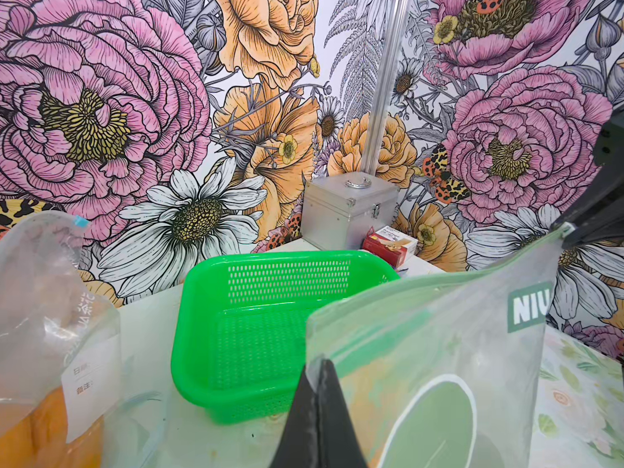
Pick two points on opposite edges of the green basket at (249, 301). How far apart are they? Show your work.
True size ≈ 30.9 cm
Opposite edges: (189, 400), (313, 251)
Size in the image = √((313 - 189)² + (400 - 251)²) = 194 px
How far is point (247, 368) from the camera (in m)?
0.44
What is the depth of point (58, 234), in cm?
28.1
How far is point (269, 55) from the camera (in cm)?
56.4
